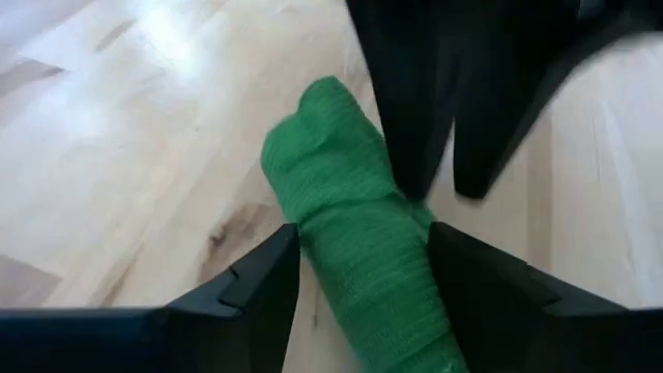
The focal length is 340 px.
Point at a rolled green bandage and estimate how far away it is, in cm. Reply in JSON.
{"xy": [356, 238], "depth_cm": 10.2}
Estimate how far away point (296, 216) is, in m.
0.11
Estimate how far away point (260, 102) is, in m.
0.19
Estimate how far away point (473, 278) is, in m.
0.08
